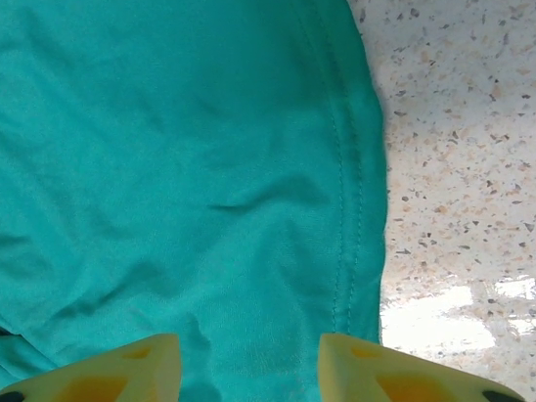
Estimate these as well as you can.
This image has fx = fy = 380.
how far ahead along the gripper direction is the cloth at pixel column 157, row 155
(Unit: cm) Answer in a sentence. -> Counting only the direction the gripper points, the cloth at pixel column 157, row 155 is ahead of the jaw tips by 10.7 cm.
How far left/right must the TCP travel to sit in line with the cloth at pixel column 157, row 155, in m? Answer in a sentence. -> The horizontal offset in the image from the tool tip to the cloth at pixel column 157, row 155 is 0.043 m to the left.
